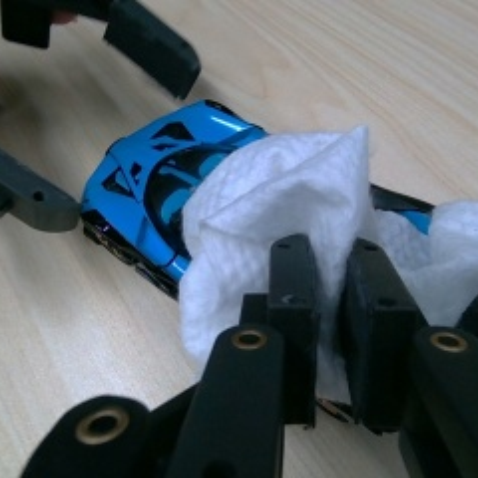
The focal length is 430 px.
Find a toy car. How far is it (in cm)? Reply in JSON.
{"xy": [158, 162], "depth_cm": 15.6}
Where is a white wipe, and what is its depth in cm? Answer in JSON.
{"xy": [285, 188], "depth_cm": 9.3}
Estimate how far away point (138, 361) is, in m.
0.142
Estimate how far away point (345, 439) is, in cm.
12.4
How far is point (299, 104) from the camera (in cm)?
19.7
